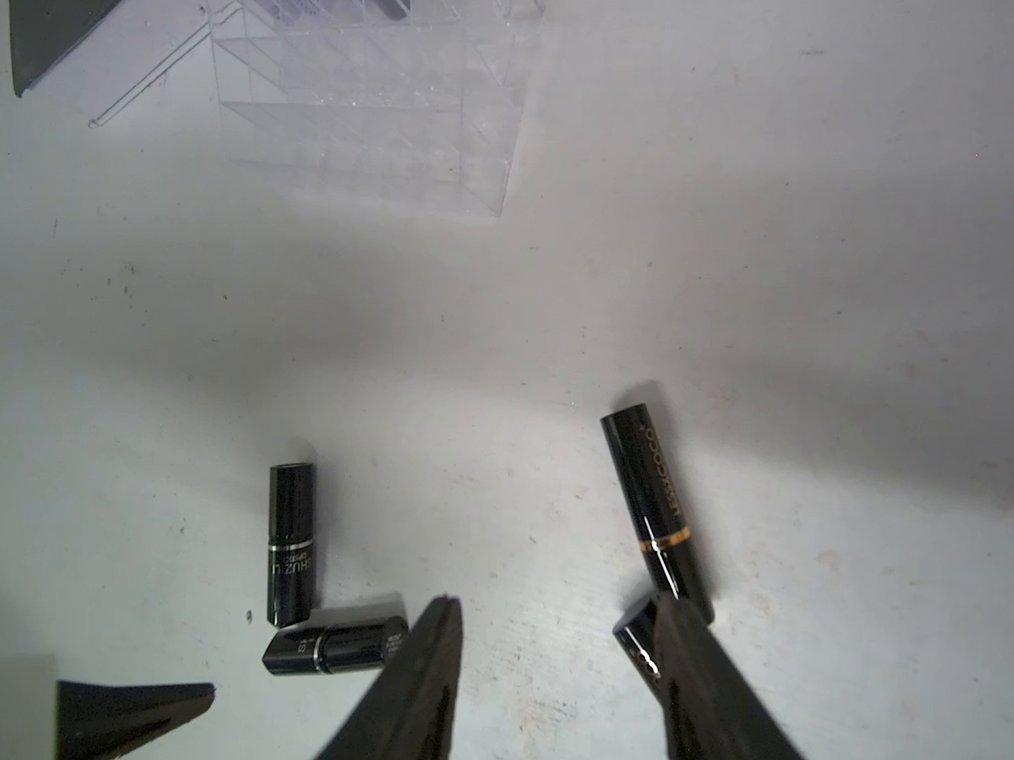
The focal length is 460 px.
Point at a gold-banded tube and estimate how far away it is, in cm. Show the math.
Pixel: (656, 508)
Edge pixels: (633, 526), (682, 510)
Apparent size = √((682 - 633)² + (526 - 510)²) = 52 px
True size ≈ 1.9 cm
Depth = focal length · true size / apparent size = 460 · 1.9 / 52 = 16.8 cm
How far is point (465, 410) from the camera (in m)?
0.224
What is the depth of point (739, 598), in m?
0.177
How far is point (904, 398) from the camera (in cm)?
16.4
